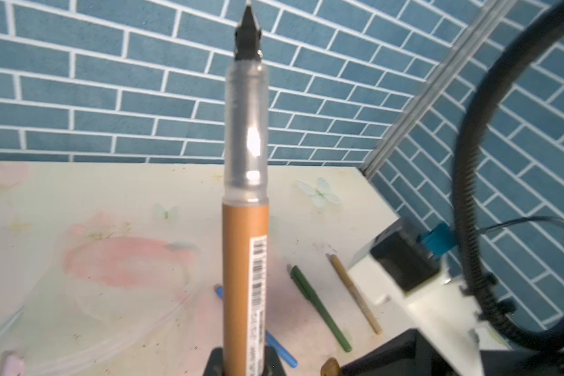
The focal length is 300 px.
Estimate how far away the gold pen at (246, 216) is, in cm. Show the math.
Real size ~ 1.1 cm
Opposite edges: (222, 216), (268, 216)
Apparent size = 268 - 222 = 46 px
Distance = focal length * real size / apparent size = 300 * 1.1 / 46 = 7.2 cm
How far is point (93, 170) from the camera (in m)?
0.492
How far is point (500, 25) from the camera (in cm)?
63.1
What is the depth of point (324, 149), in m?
0.764
